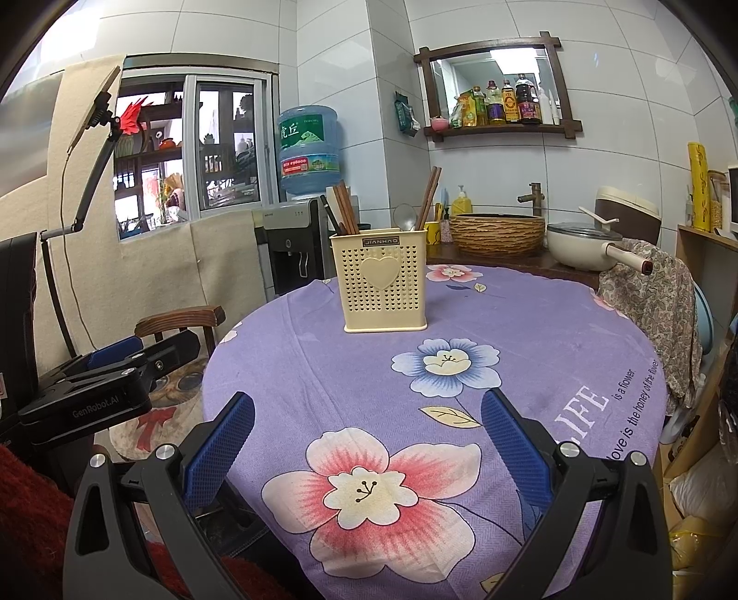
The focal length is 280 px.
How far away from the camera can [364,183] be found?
1.119m

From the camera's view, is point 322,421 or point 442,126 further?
point 442,126

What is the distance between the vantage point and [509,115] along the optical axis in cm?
89.6

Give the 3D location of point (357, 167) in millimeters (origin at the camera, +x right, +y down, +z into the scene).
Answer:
(-47, -613, 1104)

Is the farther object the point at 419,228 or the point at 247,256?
the point at 247,256

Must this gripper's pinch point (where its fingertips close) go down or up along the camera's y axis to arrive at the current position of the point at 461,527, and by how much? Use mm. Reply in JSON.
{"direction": "down", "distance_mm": 107}

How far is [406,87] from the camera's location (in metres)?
1.045

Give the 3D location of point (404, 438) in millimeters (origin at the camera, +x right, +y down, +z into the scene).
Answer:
(32, 114, 233)

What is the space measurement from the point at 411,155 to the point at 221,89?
978mm

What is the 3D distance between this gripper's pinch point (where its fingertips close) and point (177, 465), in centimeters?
9.0

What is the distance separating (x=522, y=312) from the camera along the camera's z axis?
45.1 cm

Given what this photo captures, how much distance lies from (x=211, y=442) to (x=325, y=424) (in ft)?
0.653

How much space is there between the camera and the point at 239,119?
103.6 centimetres

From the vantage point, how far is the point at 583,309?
41.1 cm

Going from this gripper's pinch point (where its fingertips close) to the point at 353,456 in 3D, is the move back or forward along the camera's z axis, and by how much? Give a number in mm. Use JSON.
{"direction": "forward", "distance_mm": 90}

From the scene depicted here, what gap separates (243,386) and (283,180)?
99.0 centimetres

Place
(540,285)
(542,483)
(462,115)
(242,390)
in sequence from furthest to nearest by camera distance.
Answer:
(462,115) → (540,285) → (242,390) → (542,483)

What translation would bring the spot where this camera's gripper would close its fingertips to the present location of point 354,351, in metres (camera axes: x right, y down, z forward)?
(-0.021, 0.020, 0.267)

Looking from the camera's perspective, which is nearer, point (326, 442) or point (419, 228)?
point (326, 442)

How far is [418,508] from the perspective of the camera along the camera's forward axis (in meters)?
0.161

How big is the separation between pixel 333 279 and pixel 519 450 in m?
0.714

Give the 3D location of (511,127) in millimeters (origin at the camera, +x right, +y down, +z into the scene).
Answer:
(616, -792, 919)

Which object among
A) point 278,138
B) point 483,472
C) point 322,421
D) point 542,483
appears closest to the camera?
point 542,483

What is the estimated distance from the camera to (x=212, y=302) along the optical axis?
1050mm

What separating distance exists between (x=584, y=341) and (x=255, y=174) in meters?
1.383

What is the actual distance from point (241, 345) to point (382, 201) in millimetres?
872

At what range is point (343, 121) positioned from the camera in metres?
1.053
